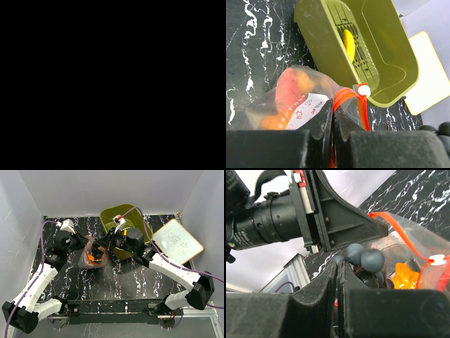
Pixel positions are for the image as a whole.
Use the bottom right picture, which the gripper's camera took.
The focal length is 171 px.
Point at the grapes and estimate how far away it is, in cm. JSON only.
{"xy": [372, 260], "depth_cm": 14.2}
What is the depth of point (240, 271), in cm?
69.3
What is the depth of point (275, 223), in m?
0.204
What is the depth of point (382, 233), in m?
0.220
